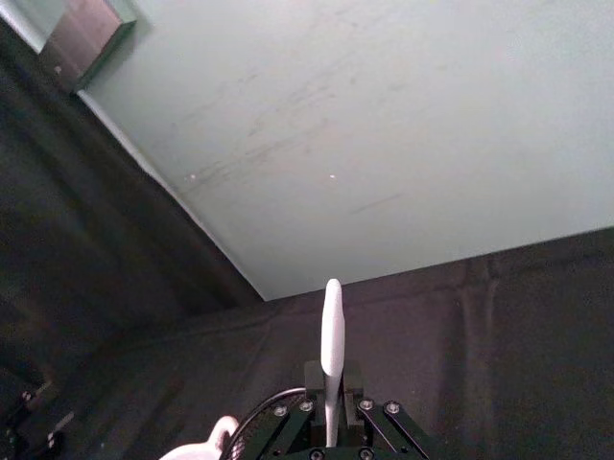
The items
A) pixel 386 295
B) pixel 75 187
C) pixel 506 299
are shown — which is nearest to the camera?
pixel 506 299

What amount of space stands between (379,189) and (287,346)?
408 millimetres

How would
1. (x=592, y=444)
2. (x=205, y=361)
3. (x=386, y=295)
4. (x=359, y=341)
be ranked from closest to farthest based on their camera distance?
(x=592, y=444), (x=359, y=341), (x=386, y=295), (x=205, y=361)

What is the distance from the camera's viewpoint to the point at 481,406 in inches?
10.82

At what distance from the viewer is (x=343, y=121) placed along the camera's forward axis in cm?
69.3

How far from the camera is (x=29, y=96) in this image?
81.6cm

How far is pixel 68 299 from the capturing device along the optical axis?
0.871 meters

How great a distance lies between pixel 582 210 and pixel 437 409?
0.541 m

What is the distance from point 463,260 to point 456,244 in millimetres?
398

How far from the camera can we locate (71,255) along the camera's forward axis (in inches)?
34.32

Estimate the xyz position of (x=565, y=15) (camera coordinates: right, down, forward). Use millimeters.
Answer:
(343, -286, 497)

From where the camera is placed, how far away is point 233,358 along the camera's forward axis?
506 mm

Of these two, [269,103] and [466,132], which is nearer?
[466,132]

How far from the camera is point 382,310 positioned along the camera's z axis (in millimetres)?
412

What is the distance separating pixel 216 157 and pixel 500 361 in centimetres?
71.7

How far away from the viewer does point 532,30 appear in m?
0.517

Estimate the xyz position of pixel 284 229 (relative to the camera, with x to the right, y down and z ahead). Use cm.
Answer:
(-5.3, -0.4, 91.8)

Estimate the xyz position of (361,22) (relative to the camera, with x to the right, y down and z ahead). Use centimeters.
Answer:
(8.5, -32.6, 58.4)

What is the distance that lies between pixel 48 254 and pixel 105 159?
0.821 ft

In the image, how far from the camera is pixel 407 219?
0.776m

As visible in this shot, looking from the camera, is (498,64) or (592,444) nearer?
(592,444)

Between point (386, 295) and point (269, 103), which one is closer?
point (386, 295)

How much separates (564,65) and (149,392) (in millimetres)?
770
